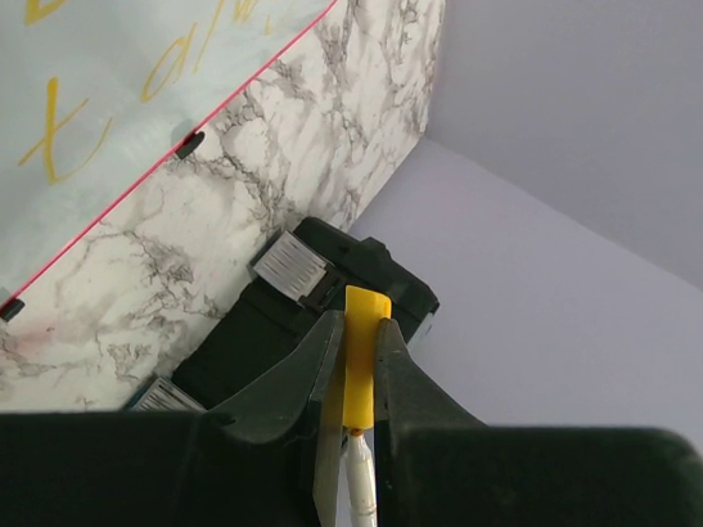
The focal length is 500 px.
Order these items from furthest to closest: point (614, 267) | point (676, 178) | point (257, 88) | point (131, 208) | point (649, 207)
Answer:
point (614, 267) → point (649, 207) → point (676, 178) → point (257, 88) → point (131, 208)

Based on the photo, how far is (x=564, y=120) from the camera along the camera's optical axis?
0.734 meters

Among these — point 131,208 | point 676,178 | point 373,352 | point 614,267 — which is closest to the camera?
point 373,352

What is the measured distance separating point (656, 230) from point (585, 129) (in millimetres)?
221

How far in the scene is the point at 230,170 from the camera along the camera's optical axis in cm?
47.0

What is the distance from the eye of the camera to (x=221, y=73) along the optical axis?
29.2cm

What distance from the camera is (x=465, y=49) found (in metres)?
0.743

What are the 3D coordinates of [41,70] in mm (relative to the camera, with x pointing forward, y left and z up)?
(135, 81, 51)

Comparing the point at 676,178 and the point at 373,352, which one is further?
the point at 676,178

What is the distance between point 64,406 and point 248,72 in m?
0.336

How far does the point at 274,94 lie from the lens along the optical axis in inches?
18.21

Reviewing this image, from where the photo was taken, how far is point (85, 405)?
483mm

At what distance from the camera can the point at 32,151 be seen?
0.167m

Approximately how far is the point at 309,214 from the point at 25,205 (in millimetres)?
495

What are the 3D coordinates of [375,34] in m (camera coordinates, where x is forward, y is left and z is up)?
(0.563, -0.028, 0.257)

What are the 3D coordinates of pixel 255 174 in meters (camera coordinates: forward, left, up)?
(0.510, 0.096, 0.089)

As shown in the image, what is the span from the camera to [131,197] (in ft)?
1.245

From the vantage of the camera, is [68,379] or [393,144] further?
[393,144]

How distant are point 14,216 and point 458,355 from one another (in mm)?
711

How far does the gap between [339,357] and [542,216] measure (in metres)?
0.876

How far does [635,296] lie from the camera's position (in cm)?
83.5

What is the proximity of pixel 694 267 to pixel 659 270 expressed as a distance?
0.188ft

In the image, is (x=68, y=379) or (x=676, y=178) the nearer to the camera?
(x=68, y=379)
